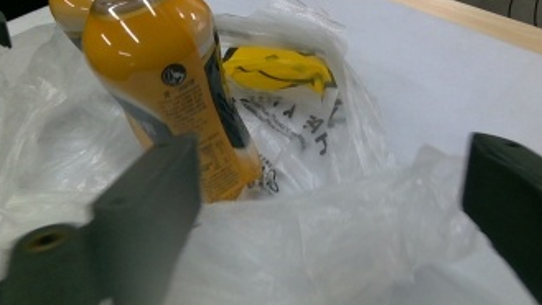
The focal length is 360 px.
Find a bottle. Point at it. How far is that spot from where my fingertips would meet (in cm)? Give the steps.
Where the fingertips would meet: pixel (327, 152), depth ~ 11.2 cm
Bottle: pixel (150, 43), depth ~ 14.5 cm
Ahead = object depth - fingertip depth = 14.5 - 11.2 = 3.3 cm
Right of the fingertips ~ -6.9 cm
Down from the fingertips ~ -4.2 cm
Straight-line distance = sqrt(ahead**2 + right**2 + down**2) = sqrt(3.3**2 + (-6.9)**2 + (-4.2)**2) = 8.7 cm
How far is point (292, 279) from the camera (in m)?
0.19
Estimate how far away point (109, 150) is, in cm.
26.8
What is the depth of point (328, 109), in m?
0.27
